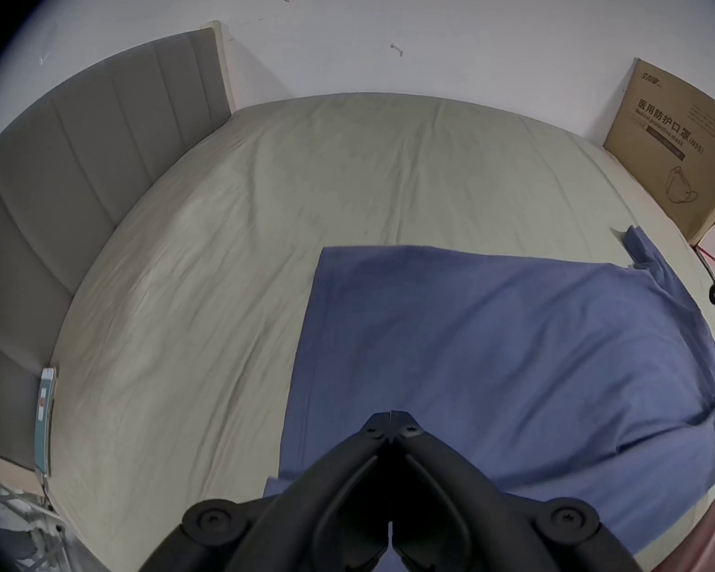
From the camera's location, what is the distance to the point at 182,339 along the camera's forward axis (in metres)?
0.218

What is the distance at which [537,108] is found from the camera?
26.01 inches

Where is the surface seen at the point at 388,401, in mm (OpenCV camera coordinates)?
(21, 84, 175)

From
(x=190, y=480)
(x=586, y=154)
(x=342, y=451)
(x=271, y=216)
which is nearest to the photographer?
(x=342, y=451)

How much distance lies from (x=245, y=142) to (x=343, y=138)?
23.3 centimetres

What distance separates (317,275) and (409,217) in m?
0.131

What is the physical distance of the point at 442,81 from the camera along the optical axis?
2.224 feet

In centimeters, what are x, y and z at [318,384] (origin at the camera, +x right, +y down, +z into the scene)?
(-3.1, 7.4, 18.8)

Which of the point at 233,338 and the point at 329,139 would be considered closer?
the point at 233,338

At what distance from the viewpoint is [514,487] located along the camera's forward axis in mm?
125

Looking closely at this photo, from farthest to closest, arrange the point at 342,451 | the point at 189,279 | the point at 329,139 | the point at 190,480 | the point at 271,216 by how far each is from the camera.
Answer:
the point at 329,139 → the point at 271,216 → the point at 189,279 → the point at 190,480 → the point at 342,451

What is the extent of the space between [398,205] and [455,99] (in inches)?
29.25

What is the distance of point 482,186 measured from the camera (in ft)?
1.121

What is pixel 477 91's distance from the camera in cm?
67.7

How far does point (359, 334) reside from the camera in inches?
8.27

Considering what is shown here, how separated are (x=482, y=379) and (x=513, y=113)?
0.972 m

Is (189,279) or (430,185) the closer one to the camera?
(189,279)

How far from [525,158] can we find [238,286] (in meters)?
0.562

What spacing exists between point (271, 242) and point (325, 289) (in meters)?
0.099

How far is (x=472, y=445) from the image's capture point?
0.150 metres

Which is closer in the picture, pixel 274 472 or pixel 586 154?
pixel 274 472

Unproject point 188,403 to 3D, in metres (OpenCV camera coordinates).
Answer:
(-0.150, 0.097, 0.180)

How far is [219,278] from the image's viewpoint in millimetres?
260
